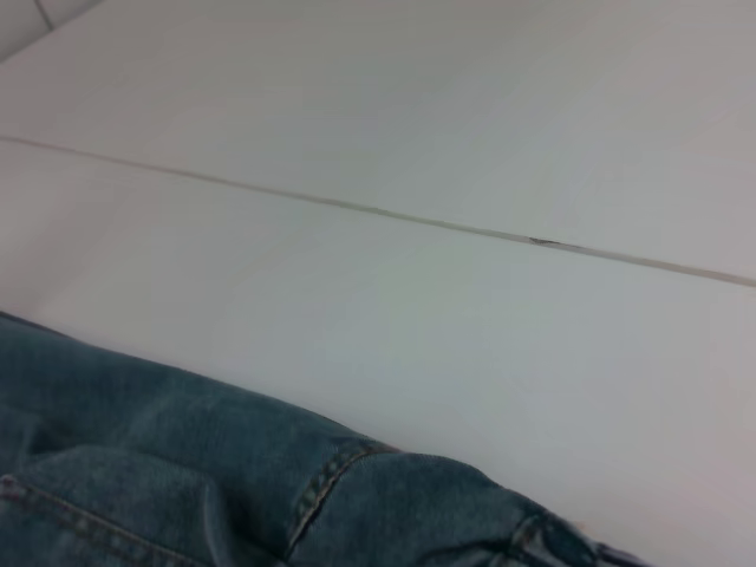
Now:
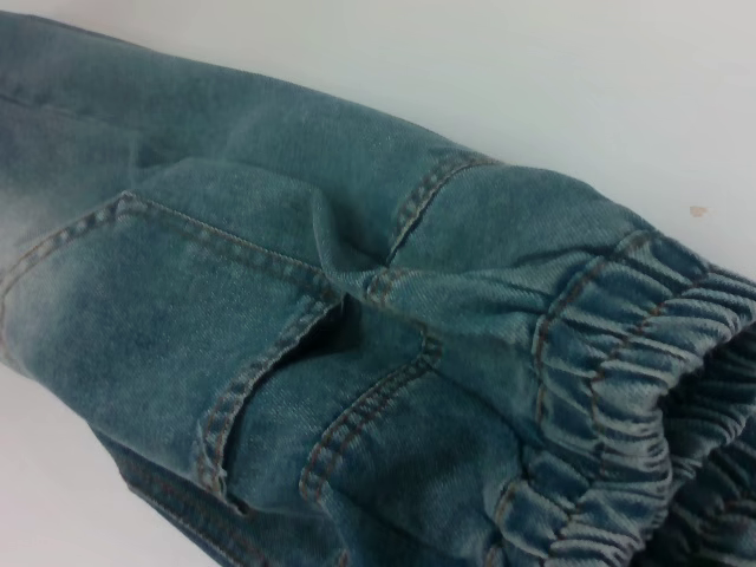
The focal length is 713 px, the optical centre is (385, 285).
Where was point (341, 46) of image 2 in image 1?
[268, 333]
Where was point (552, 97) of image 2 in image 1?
[459, 393]
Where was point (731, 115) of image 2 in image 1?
[623, 422]
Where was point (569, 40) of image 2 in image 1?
[476, 343]
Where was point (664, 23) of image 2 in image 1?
[558, 334]
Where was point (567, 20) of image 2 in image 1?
[474, 326]
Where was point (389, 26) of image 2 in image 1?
[314, 319]
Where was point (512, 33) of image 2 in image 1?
[424, 333]
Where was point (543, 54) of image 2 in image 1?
[452, 354]
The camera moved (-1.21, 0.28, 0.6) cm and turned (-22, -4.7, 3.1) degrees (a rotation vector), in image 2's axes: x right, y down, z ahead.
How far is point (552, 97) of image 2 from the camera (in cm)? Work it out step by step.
Match in image 1: (459, 393)
Lens distortion: small
Without the rotation = (459, 393) rotated by (22, 4.7, -3.1) degrees = (520, 109)
Shift in x = 520 - 552 = -32 px
Pixels from centre = 520 - 385 = 135 px
Depth = (focal length * move right - pixels from centre * move ahead) / shift = (713 * (-1.21) - 135 * 0.6) / (-32) = (-862.73 - 81) / (-32) = -943.73 / (-32) = 29.5 cm
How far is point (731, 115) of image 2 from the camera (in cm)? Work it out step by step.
Match in image 1: (623, 422)
Lens distortion: small
Without the rotation = (623, 422) rotated by (22, 4.7, -3.1) degrees = (692, 129)
Shift in x = 692 - 731 = -39 px
Pixels from centre = 692 - 385 = 307 px
Depth = (focal length * move right - pixels from centre * move ahead) / shift = (713 * (-1.21) - 307 * 0.6) / (-39) = (-862.73 - 184.2) / (-39) = -1046.93 / (-39) = 26.8 cm
